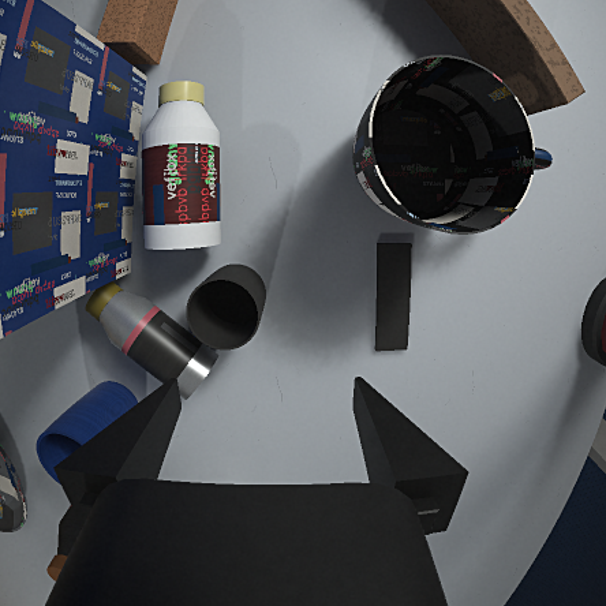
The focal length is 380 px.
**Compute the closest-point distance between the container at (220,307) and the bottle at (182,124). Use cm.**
1.8 cm

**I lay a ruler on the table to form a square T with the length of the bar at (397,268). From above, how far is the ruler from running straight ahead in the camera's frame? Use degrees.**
88 deg

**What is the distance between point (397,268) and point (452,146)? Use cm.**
9.9 cm

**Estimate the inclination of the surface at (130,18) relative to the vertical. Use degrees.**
90 deg

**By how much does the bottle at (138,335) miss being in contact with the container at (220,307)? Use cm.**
1.7 cm

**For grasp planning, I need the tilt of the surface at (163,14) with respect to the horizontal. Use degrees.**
90 deg

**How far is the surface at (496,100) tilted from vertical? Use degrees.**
1 deg

